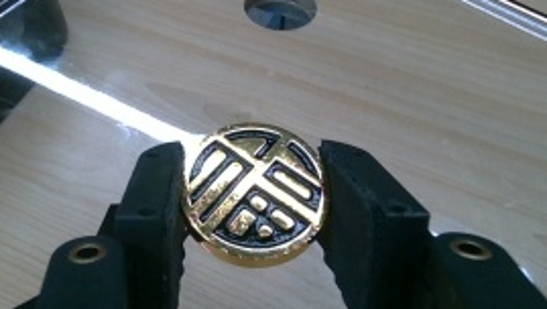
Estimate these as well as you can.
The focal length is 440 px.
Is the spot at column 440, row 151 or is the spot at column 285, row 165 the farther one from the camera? the spot at column 440, row 151
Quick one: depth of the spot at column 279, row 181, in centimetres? 9.3 cm
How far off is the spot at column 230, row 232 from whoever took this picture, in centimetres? 8.8 cm
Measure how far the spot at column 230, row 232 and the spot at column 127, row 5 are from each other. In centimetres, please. 25.9 cm
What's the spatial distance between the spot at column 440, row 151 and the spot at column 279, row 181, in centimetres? 18.7 cm
